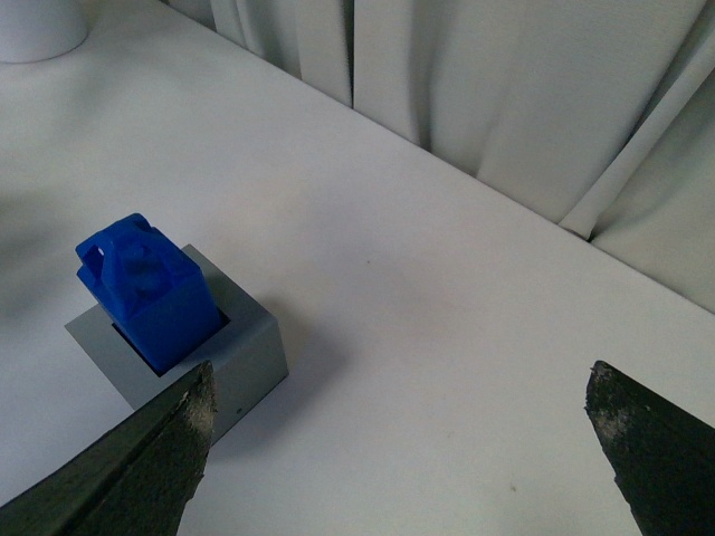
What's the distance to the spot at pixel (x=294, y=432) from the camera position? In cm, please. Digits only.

31.0

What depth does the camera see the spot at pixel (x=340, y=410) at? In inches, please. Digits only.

12.7

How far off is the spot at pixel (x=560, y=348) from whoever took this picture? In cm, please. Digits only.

36.1

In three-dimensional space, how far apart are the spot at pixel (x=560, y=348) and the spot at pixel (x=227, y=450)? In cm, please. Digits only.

26.7

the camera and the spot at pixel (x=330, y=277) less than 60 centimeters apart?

Yes.

